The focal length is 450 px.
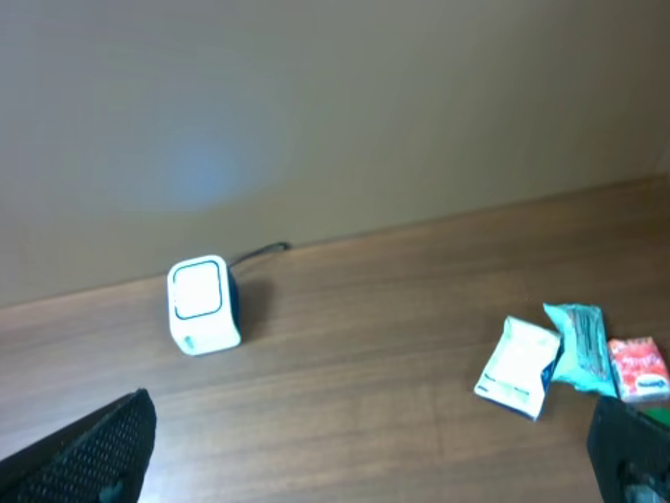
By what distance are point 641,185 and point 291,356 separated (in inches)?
25.47

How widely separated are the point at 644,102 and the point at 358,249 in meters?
0.487

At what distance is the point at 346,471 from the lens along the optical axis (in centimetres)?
54.4

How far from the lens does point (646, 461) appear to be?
0.235 ft

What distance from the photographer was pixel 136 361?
0.715 meters

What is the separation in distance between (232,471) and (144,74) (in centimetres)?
49.1

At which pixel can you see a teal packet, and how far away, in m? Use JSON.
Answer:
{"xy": [581, 347], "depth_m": 0.533}

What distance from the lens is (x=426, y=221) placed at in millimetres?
776

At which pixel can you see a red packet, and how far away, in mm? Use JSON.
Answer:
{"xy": [638, 366], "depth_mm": 510}

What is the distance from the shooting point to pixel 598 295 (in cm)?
61.8

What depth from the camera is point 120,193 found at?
0.681 m

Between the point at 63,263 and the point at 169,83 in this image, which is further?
the point at 63,263

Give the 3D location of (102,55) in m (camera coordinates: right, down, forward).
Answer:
(-0.258, -0.219, 0.523)

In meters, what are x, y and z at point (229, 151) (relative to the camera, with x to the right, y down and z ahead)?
(-0.144, -0.138, 0.639)

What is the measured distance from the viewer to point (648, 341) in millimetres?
522

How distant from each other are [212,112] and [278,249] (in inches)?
10.89

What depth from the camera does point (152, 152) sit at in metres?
0.630

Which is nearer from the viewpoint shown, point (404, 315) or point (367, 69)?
point (367, 69)

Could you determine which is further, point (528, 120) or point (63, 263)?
point (63, 263)
